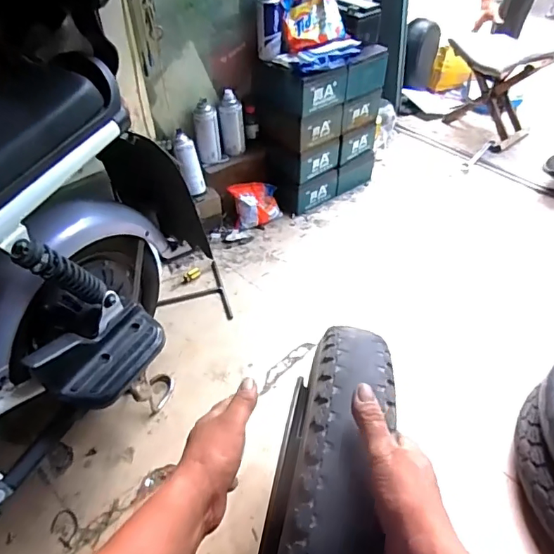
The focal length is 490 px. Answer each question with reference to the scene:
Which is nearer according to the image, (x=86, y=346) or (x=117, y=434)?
(x=86, y=346)

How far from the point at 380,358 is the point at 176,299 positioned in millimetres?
745

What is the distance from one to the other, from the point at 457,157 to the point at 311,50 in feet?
2.219

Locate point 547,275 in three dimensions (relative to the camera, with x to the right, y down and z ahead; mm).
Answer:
(701, -3, 1262)

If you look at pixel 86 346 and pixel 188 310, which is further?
pixel 188 310

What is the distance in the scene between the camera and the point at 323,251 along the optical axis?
4.391ft

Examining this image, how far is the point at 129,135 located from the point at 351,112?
2.460ft

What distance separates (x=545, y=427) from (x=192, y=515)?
0.685 metres

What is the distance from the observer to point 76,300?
79.7cm

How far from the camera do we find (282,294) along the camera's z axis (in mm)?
1210

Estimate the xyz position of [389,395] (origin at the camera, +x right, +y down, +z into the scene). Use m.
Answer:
(0.111, 0.117, 0.480)

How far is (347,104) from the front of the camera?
1.304 m

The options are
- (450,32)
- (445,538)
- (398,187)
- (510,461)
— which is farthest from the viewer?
(450,32)

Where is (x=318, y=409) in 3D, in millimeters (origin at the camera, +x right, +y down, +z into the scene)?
(39, 127, 466)

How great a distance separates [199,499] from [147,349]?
41.1 cm

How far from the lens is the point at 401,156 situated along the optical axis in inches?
64.64

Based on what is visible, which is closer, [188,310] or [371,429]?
[371,429]

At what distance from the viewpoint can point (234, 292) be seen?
1.203 metres

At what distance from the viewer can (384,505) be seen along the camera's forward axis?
0.366 metres

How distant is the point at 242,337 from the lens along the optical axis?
1119 millimetres

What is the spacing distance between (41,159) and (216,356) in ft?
1.992

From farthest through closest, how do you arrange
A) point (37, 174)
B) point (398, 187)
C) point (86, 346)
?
point (398, 187) > point (86, 346) > point (37, 174)

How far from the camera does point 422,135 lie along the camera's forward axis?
178.2 centimetres
